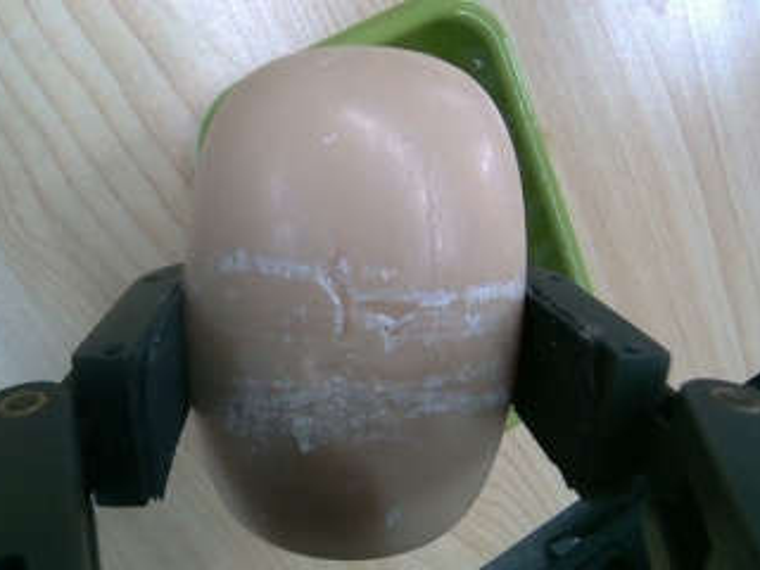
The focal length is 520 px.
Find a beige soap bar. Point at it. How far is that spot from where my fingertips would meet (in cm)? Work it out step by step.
Where the fingertips would meet: pixel (358, 314), depth: about 11.2 cm
Beige soap bar: pixel (355, 279), depth: about 7.2 cm
Forward = object depth - fingertip depth = 7.2 - 11.2 = -4.0 cm
Right of the fingertips: about -0.4 cm
Down from the fingertips: about -0.7 cm
Distance = sqrt(forward^2 + right^2 + down^2) = sqrt((-4.0)^2 + (-0.4)^2 + (-0.7)^2) = 4.1 cm
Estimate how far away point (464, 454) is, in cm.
8.1
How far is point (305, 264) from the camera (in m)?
0.072
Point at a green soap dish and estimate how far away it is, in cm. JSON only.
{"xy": [445, 29], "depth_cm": 14.0}
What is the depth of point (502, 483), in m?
0.211
